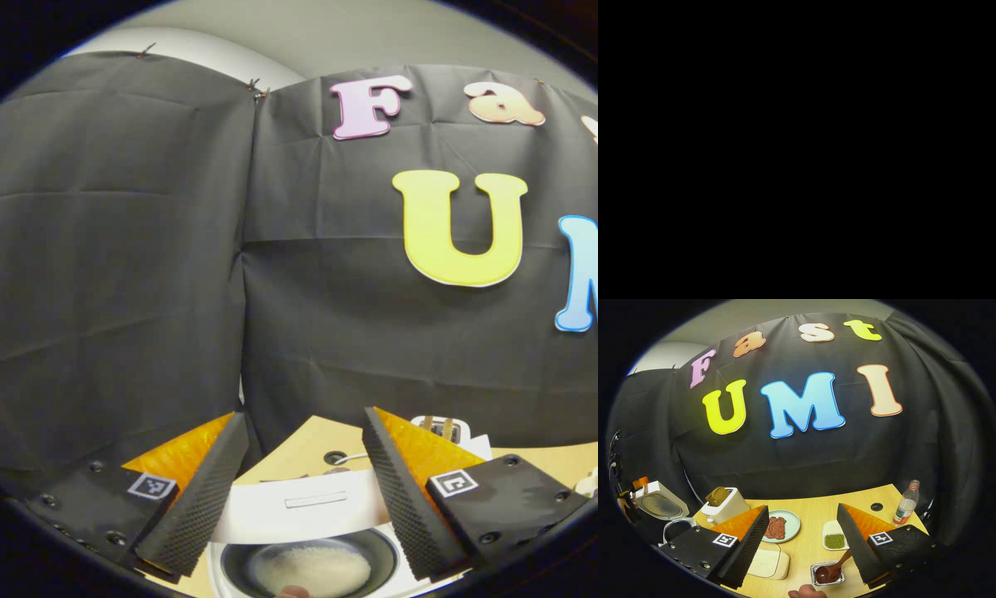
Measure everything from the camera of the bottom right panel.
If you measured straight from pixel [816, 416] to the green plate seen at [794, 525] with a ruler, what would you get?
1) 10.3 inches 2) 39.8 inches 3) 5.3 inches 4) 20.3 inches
4
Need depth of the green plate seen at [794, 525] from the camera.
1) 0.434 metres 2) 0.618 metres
1
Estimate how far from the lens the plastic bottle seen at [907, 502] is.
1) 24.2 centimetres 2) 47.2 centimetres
1
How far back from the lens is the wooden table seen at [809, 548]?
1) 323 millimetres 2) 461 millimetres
1
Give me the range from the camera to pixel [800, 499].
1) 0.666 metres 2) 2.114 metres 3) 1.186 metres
1
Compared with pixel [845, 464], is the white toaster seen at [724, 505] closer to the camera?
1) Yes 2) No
1
